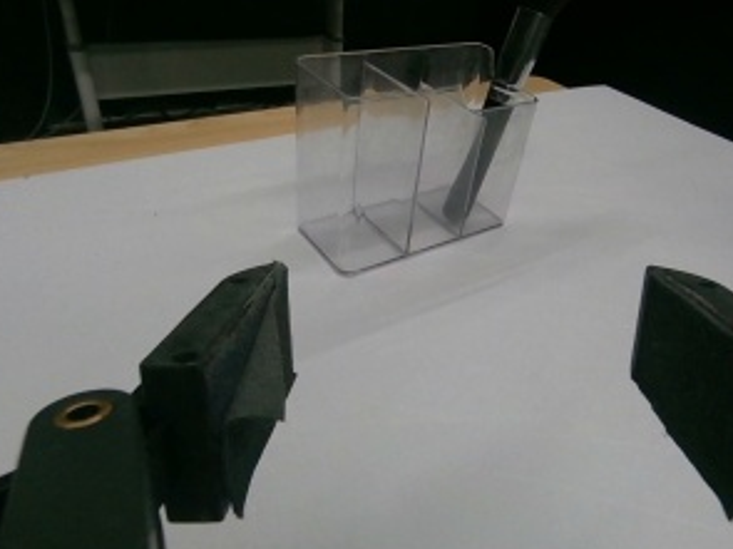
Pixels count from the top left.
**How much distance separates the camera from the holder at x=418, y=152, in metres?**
0.275

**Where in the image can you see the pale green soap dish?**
Pale green soap dish not found

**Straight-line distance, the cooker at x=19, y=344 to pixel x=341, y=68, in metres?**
Cooker not visible

